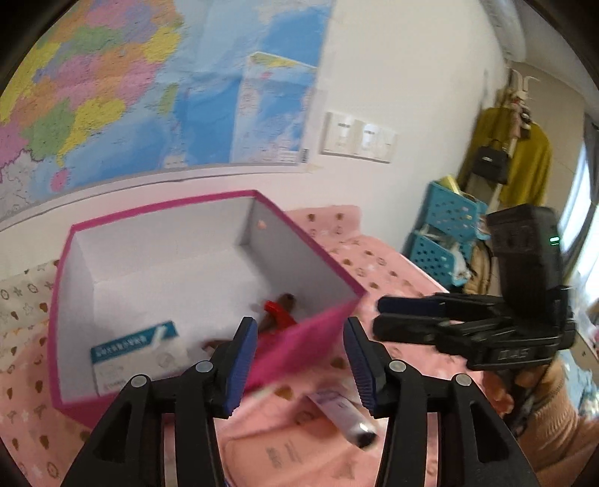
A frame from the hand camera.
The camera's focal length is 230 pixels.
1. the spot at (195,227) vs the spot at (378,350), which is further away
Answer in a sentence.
I think the spot at (195,227).
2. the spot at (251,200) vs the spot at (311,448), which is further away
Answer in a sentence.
I think the spot at (251,200).
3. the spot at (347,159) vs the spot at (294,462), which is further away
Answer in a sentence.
I think the spot at (347,159).
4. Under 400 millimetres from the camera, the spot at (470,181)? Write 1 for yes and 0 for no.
0
